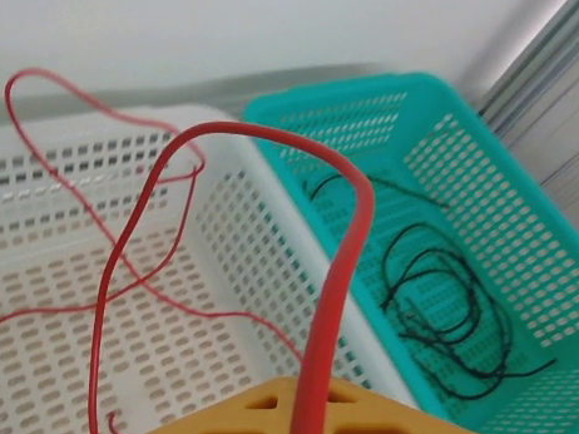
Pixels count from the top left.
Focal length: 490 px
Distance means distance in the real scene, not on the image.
Next, the distance between point (454,389) and point (217,251). No need to be exact. -> 25 cm
Estimate the distance from the camera to point (514,16). No need to be exact. -> 67 cm
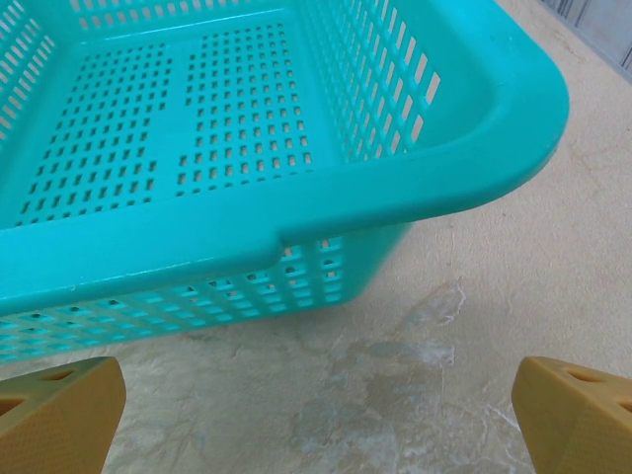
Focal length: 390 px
Next, the distance between point (41,362) and point (580,207). No need to be exact. -> 26 cm
Estimate the distance from the camera to point (375,265). No need to be exact. -> 13 cm
